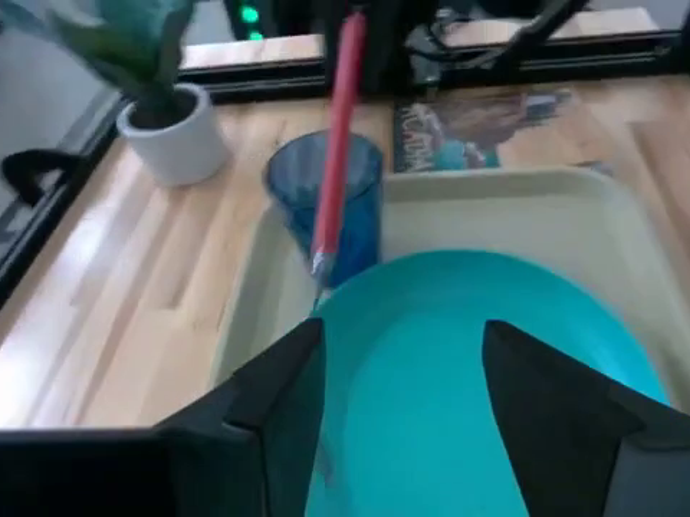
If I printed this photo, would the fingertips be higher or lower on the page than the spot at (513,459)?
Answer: Higher.
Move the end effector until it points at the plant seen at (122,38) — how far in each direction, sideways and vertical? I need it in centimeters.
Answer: Left 23.8 centimeters and up 10.4 centimeters.
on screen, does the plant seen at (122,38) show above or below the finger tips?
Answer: Above.
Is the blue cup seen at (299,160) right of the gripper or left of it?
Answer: Left.
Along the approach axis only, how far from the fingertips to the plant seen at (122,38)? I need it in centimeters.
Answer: 36.3 centimeters.
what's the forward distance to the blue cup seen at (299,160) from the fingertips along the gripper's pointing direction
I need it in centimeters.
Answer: 27.6 centimeters.
